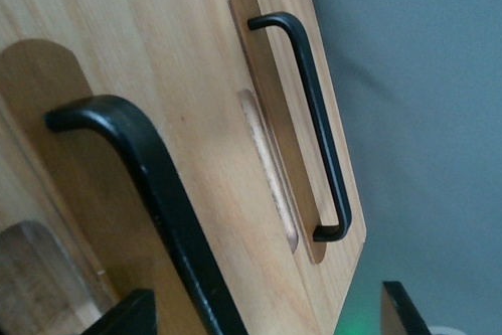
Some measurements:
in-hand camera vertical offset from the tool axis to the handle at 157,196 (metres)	up 0.05
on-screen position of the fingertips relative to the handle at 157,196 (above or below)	below
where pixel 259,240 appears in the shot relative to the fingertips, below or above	above
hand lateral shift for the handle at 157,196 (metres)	left 0.03
